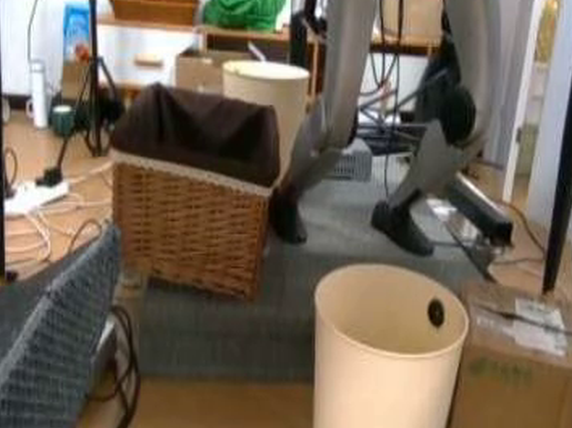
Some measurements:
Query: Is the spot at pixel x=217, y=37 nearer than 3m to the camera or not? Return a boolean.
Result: True
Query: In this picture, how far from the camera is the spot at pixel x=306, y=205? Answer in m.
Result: 1.514m
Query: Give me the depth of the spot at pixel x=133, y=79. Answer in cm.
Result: 233.3cm
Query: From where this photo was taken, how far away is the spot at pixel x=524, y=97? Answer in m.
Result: 2.056m
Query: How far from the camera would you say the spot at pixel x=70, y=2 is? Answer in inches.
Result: 99.3in
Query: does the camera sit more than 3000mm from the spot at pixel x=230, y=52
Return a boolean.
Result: False
